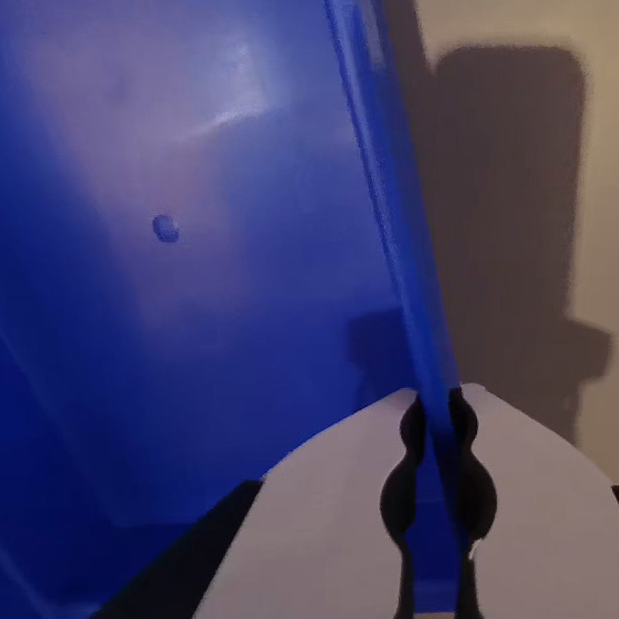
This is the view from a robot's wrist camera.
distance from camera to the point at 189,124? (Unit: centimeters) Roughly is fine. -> Somewhere near 21 centimeters.
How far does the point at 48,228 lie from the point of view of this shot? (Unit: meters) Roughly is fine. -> 0.24 meters from the camera.
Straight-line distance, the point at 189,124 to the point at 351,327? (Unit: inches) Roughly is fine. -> 3 inches
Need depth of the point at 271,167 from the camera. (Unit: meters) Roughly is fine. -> Somewhere near 0.20 meters.
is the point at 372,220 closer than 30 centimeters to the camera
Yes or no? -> Yes
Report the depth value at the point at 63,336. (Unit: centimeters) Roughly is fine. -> Its depth is about 25 centimeters.
